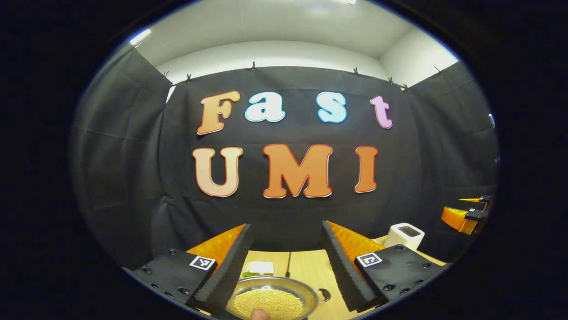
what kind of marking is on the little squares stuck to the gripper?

a black and white tag pattern

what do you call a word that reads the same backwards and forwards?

a palindrome

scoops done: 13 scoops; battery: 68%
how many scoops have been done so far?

13 scoops have been done so far.

Report the point-to-point distance between the point at 375,197 and the spot at 259,267. (in mm)

757 mm

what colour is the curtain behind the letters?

black

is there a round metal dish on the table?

yes, there is

Estimate the distance between the camera and the point at 198,203. (in mm)

731 mm

